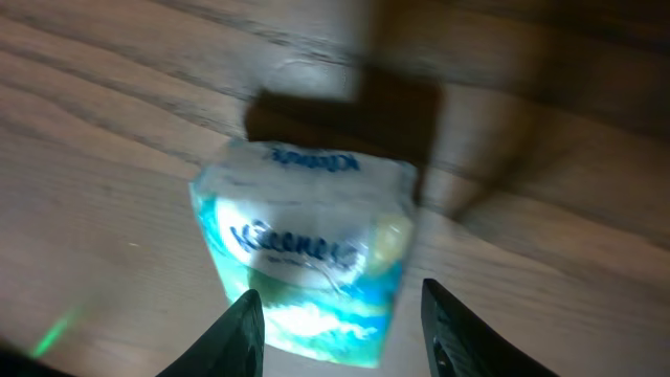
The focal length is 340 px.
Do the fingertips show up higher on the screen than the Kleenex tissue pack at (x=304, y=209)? no
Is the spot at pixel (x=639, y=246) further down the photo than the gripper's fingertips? no
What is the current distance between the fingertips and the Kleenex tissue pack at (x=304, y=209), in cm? 3.5
